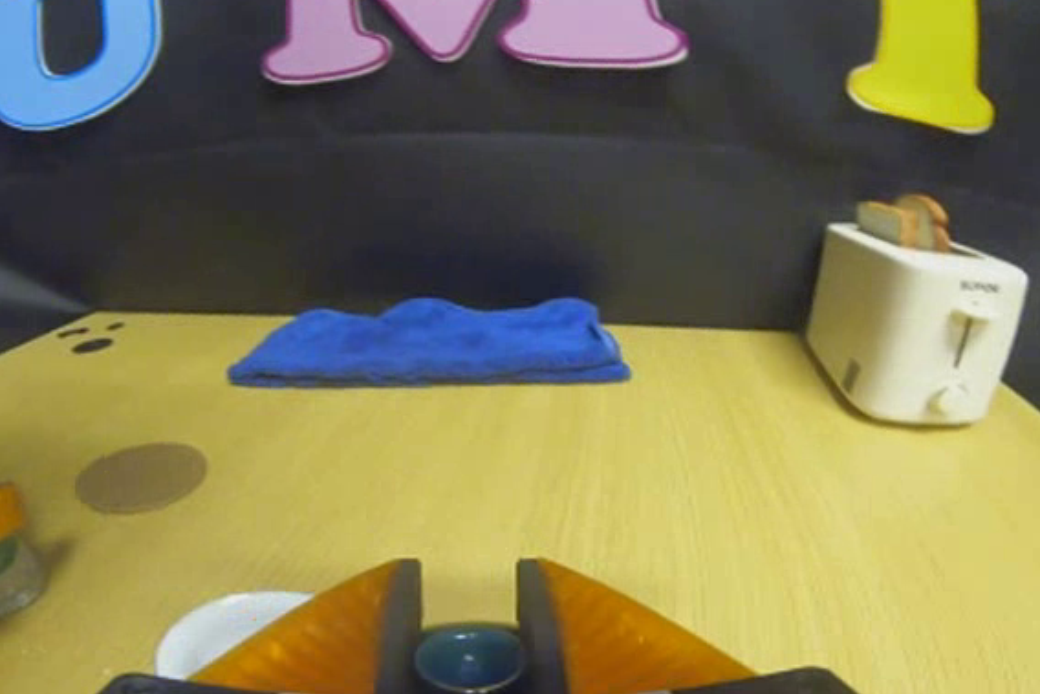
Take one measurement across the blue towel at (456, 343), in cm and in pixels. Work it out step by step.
Physical span ≈ 33.6 cm
Edges: (260, 343), (617, 343)
Span in the image = 617 - 260 = 357 px
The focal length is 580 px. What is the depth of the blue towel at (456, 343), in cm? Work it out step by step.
Distance = focal length · physical span / span in the image = 580 · 33.6 / 357 = 54.6 cm
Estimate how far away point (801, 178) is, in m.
0.468
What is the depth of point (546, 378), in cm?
48.9
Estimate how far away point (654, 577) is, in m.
0.266
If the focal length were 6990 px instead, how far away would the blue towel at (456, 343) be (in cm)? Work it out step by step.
Distance = focal length · physical span / span in the image = 6990 · 33.6 / 357 = 657.9 cm
